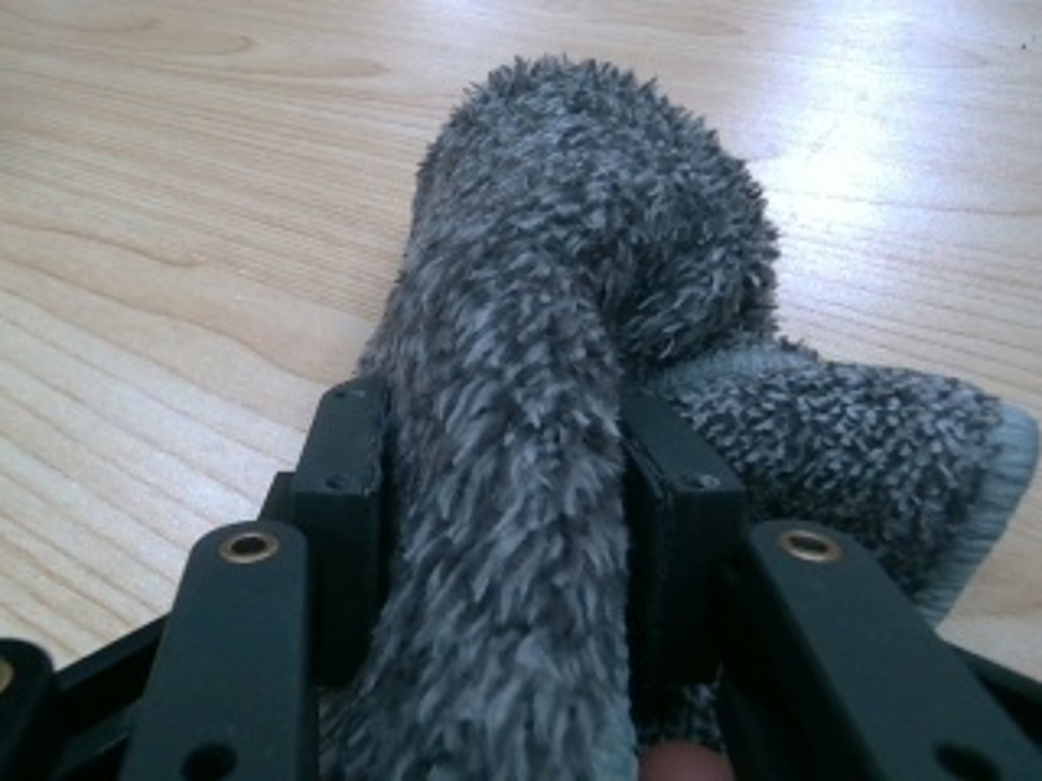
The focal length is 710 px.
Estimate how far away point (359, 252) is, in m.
0.17
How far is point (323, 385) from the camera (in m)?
0.15
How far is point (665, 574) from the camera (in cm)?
7.3
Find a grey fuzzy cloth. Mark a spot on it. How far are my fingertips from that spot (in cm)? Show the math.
Where the fingertips would meet: at (483, 444), depth ~ 11.2 cm
Grey fuzzy cloth: at (587, 327), depth ~ 8.2 cm
Forward = object depth - fingertip depth = 8.2 - 11.2 = -3.0 cm
Right of the fingertips ~ 1.0 cm
Down from the fingertips ~ -1.6 cm
Straight-line distance = sqrt(forward**2 + right**2 + down**2) = sqrt((-3.0)**2 + 1.0**2 + (-1.6)**2) = 3.5 cm
